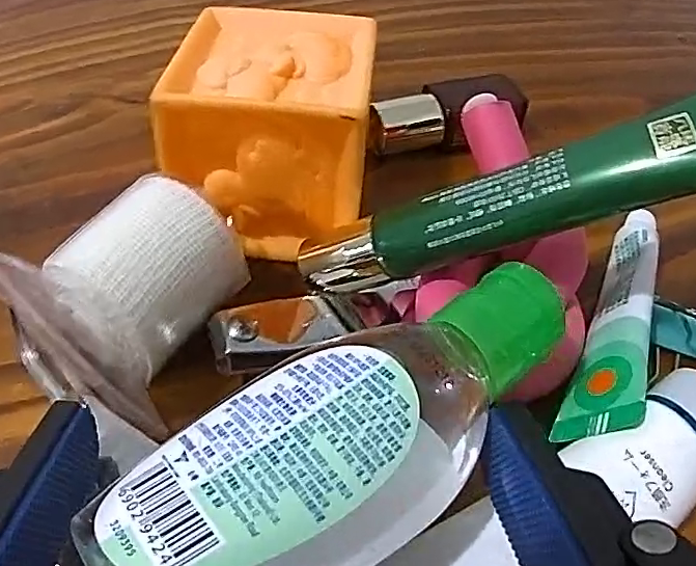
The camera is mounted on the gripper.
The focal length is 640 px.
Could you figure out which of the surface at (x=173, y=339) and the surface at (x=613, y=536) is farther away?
The surface at (x=173, y=339)

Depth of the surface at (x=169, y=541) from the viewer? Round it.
9 cm

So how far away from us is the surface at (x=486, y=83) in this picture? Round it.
22 cm

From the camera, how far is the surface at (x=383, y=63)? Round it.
26 cm

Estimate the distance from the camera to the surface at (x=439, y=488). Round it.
11 cm

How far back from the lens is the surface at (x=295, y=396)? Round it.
10 cm

